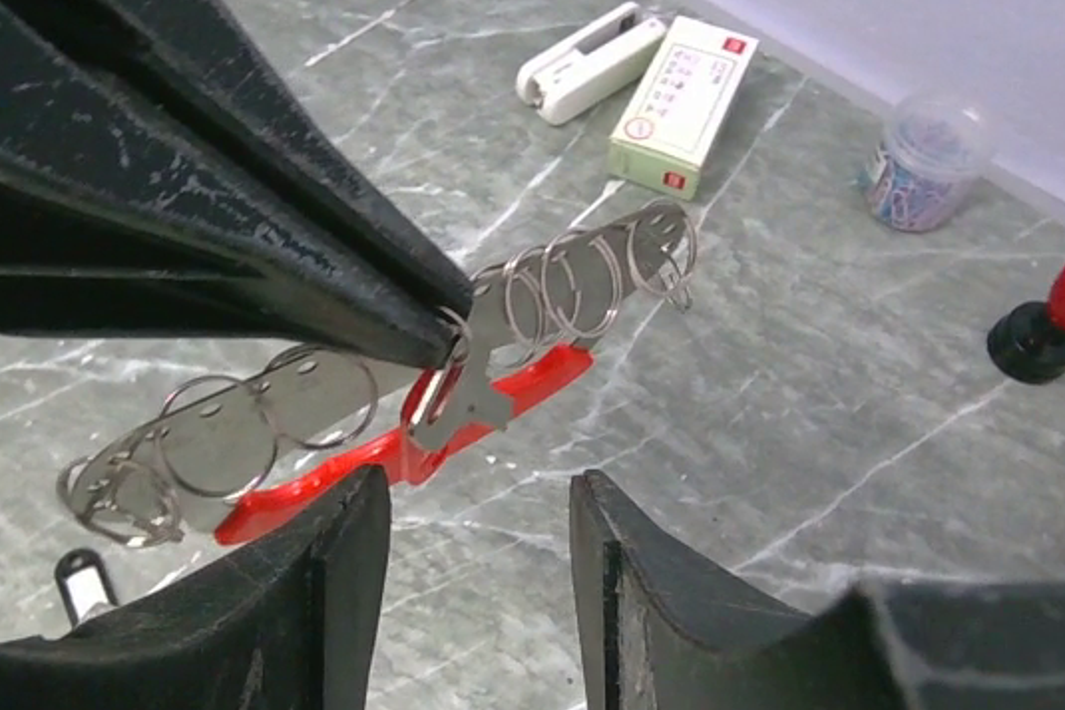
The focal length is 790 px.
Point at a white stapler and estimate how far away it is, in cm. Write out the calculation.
Position in the image: (584, 60)
Opposite edges: (527, 103), (664, 21)
Apparent size = sqrt((664 - 527)**2 + (103 - 21)**2) = 160 px
Real size ~ 10.4 cm
Depth = focal length * real size / apparent size = 790 * 10.4 / 160 = 51.4 cm
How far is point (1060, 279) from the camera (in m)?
0.38
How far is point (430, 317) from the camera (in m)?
0.13
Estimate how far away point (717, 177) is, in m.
0.48
